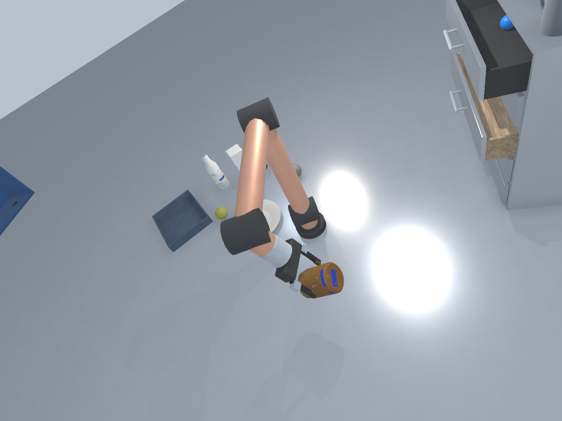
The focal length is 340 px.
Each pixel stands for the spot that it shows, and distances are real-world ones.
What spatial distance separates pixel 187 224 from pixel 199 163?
480 mm

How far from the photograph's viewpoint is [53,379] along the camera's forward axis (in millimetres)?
1346

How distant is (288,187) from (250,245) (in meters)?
0.39

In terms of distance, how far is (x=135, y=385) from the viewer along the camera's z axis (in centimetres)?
119.4

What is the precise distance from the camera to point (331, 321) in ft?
3.55

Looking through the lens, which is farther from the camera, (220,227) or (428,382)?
(428,382)

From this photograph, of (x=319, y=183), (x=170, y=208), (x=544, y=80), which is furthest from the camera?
(x=170, y=208)

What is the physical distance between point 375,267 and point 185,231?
924 mm

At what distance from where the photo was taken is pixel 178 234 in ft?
5.37

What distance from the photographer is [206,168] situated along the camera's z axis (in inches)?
64.52

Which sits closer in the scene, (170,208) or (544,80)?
(544,80)

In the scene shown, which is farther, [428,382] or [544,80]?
[428,382]

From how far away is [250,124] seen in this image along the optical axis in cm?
95.2

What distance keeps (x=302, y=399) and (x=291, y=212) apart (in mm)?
613

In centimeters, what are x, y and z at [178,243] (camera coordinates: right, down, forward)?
(-47.9, 15.5, 156.0)

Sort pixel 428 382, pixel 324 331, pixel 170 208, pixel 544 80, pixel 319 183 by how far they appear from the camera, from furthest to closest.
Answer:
pixel 170 208
pixel 319 183
pixel 324 331
pixel 428 382
pixel 544 80

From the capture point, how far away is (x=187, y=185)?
6.163 ft

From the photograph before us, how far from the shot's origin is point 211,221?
1.60m

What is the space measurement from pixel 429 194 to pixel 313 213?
1.447 feet

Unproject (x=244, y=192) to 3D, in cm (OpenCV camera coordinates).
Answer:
(-9.3, -4.6, 85.8)

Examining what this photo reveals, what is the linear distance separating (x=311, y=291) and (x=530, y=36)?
80.3 centimetres

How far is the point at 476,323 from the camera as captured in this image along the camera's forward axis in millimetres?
929

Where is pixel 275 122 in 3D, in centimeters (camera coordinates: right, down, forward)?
(-1.7, -25.4, 96.5)
